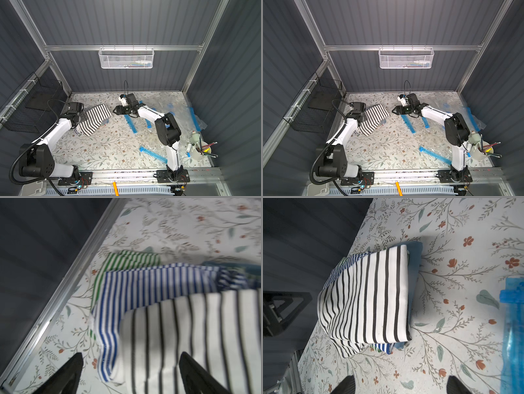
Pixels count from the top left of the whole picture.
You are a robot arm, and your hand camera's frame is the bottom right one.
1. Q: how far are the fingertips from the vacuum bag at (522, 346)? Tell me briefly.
Measured from the fingertips, the vacuum bag at (522, 346) is 146mm away.
